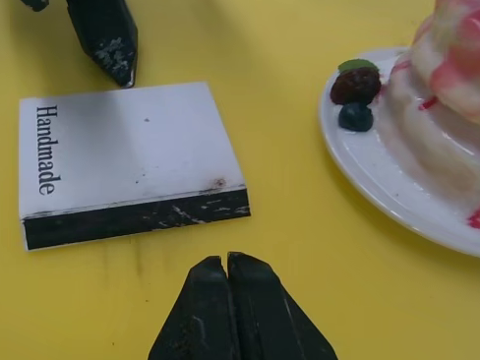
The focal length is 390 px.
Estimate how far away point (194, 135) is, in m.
0.163
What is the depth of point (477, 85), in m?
0.120
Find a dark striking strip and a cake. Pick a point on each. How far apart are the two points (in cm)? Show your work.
Dark striking strip: at (48, 228), depth: about 13.5 cm
Cake: at (444, 105), depth: about 13.0 cm
Offset across the image: about 14.3 cm
Depth offset = 13.5 - 13.0 = 0.5 cm
Distance = sqrt(offset across the image^2 + depth offset^2) = sqrt(14.3^2 + 0.5^2) = 14.3 cm
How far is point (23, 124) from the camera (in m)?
0.157
